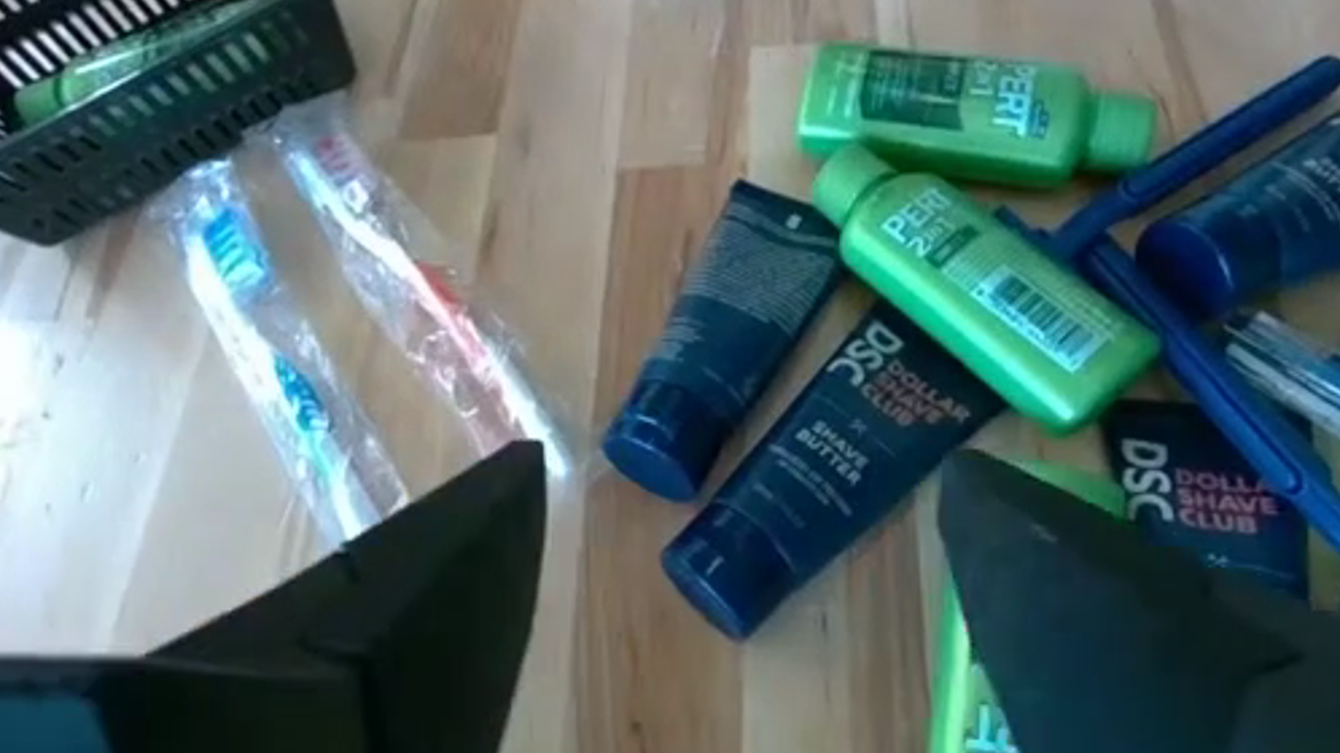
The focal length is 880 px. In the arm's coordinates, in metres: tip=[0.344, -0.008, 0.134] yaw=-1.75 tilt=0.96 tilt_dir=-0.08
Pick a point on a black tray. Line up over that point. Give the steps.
Black tray: pixel (98, 20)
Where the gripper would land: (786, 708)
Error right in the image ≈ -0.252 m
Error up in the image ≈ 0.260 m
Image right, in the arm's axes = (cos(yaw), sin(yaw)) = (cos(-1.75), sin(-1.75)) = (-0.178, -0.984)
Image up, in the arm's axes = (-sin(yaw), cos(yaw)) = (0.984, -0.178)
Move = error right × image right + error up × image up = -0.252 × (-0.178, -0.984) + 0.260 × (0.984, -0.178) = (0.301, 0.202) m
Goal = tip + move = (0.344, -0.008) + (0.301, 0.202) = (0.645, 0.194) m
Distance to move = √(0.301² + 0.202²) = 0.362 m
Lined up before moving (within 0.02 m)? 0.362 ≥ 0.02, so no
